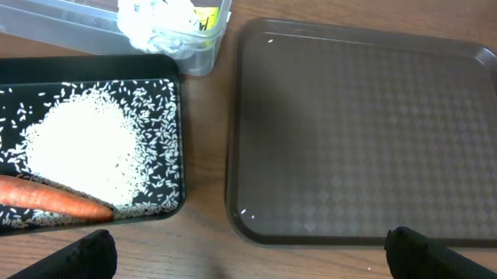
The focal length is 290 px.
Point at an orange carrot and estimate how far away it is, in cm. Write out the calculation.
Pixel: (7, 190)
Edges: (43, 209), (47, 186)
Apparent size = sqrt((47 - 43)^2 + (209 - 186)^2) = 23 px
Physical size: about 2.4 cm
Distance = focal length * physical size / apparent size = 290 * 2.4 / 23 = 30.3 cm
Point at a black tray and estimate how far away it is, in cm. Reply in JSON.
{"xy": [378, 142], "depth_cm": 37.7}
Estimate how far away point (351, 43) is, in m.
0.42
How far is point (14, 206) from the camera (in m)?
0.30
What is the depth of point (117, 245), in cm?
30.5
